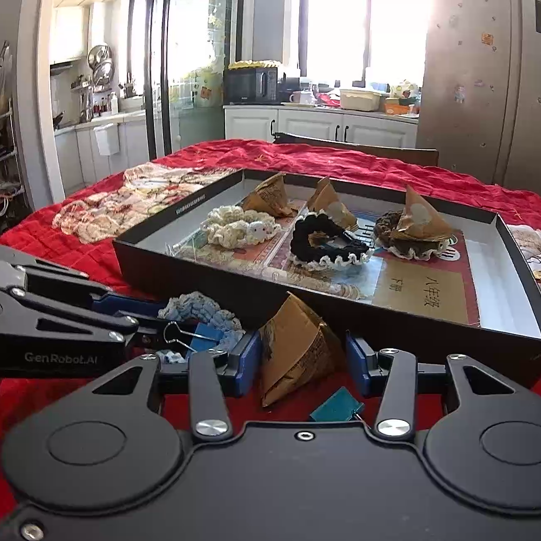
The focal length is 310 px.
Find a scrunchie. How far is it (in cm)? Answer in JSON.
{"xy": [197, 305], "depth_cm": 18.3}
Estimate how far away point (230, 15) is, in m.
1.813
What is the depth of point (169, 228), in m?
0.277
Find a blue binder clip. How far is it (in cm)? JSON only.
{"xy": [202, 337], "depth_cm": 17.0}
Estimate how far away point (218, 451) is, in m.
0.049
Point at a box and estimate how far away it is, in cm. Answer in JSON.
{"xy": [231, 286], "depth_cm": 18.2}
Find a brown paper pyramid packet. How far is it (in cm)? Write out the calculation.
Position in the image: (297, 346)
Edges: (270, 320), (305, 384)
Apparent span = sqrt((305 - 270)^2 + (384 - 320)^2) = 73 px
Actual span: about 3.7 cm
Depth = focal length * actual span / apparent span = 310 * 3.7 / 73 = 15.7 cm
